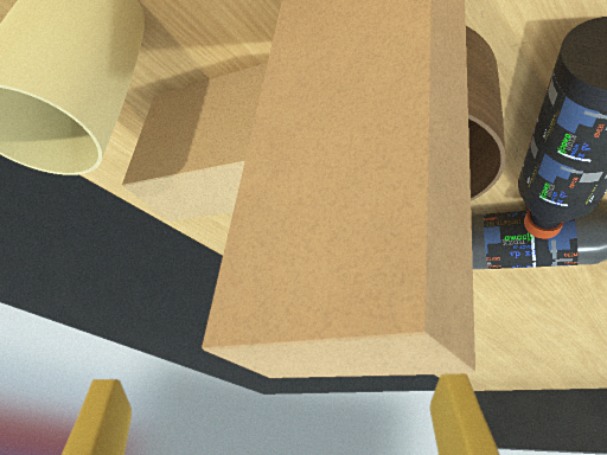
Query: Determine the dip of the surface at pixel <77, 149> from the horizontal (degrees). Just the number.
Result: 90
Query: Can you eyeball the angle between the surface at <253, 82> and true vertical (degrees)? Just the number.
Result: 0
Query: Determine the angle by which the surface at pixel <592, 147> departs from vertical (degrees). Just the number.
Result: 81
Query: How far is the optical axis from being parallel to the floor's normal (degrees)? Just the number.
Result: 62
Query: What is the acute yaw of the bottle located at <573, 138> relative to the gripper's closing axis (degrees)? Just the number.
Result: 78
